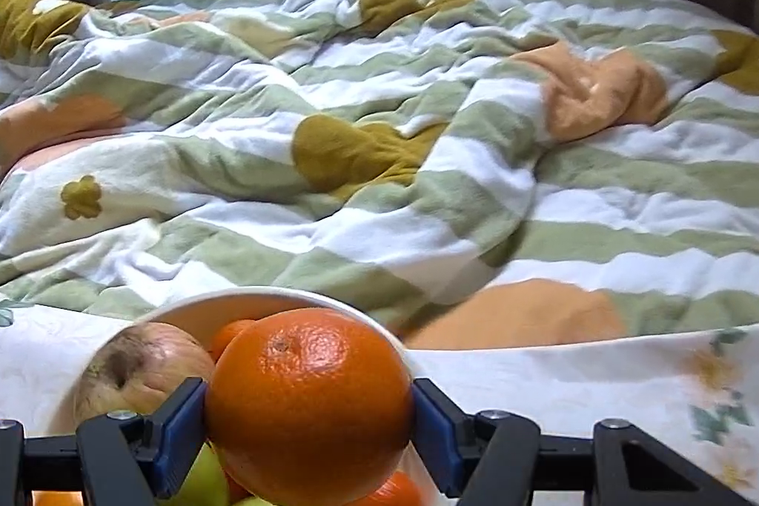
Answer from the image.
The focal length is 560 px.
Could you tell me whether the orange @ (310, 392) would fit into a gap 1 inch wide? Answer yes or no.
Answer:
No.
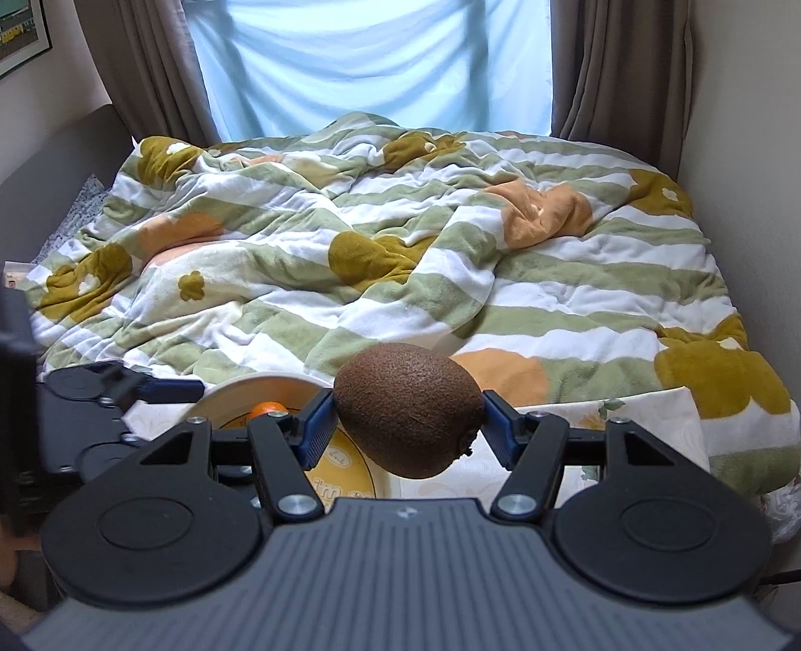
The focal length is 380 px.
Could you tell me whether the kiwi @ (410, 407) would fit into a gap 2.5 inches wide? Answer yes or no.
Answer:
Yes.
